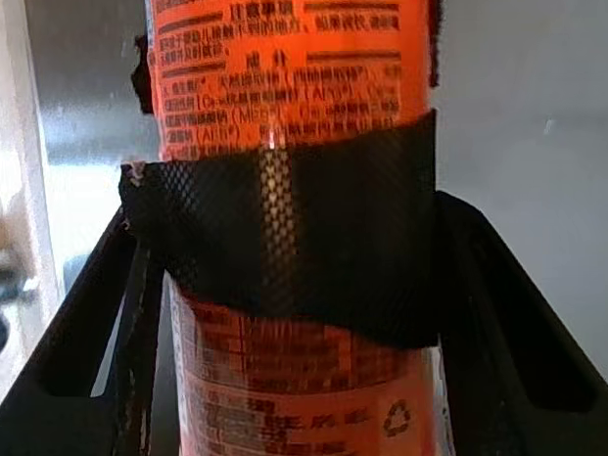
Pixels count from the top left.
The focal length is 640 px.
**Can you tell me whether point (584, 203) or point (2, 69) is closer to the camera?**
point (584, 203)

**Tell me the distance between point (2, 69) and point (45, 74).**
3.4 centimeters

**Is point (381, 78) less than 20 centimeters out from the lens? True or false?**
true

